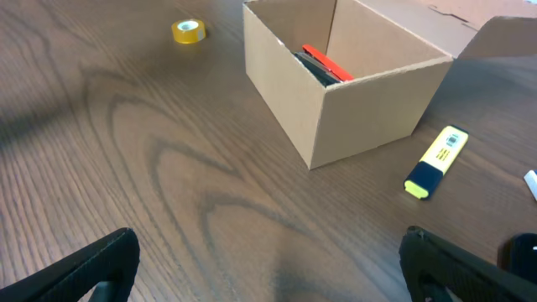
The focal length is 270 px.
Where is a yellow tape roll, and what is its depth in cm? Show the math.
Location: (187, 28)
Endpoints: (172, 31), (205, 31)
Size in pixels = 205 − 172 = 33 px
Actual size ≈ 5.5 cm
Distance from the camera = focal length × actual size / size in pixels = 270 × 5.5 / 33 = 45.0 cm
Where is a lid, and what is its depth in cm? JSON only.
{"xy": [446, 22], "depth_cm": 34.4}
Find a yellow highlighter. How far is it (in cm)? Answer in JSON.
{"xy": [422, 181], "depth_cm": 25.3}
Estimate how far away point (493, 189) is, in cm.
26.6
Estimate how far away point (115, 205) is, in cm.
25.0
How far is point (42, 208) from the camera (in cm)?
24.8
